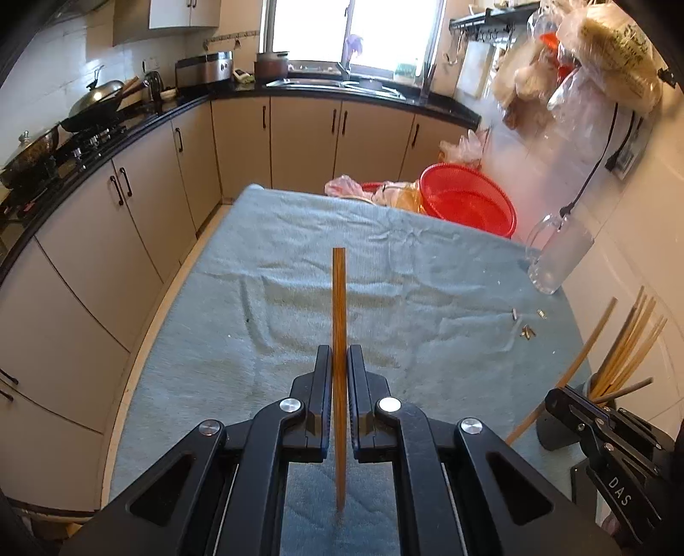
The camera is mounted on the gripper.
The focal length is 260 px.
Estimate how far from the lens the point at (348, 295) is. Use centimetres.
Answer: 34.8 centimetres
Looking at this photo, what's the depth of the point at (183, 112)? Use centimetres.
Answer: 85.9 centimetres
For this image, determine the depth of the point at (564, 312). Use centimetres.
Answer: 38.4 centimetres
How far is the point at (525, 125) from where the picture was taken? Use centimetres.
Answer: 66.0 centimetres
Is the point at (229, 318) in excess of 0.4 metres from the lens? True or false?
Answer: False
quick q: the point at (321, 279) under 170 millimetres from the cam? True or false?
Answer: False
